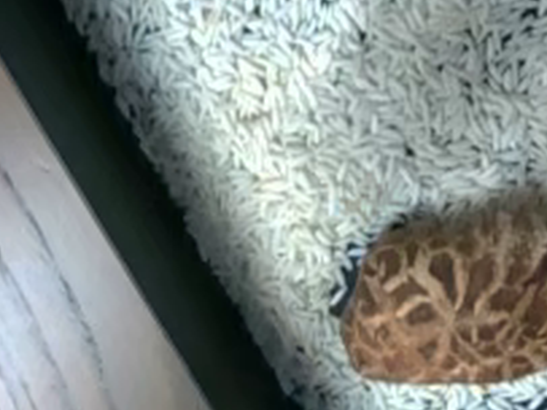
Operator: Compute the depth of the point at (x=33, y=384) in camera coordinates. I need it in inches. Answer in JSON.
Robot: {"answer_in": 9.6}
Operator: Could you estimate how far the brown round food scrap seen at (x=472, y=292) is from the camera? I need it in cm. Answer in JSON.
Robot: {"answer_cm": 20.9}
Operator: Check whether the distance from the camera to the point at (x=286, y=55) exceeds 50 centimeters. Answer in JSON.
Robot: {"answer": false}
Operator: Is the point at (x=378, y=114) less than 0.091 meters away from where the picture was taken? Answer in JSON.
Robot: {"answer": false}
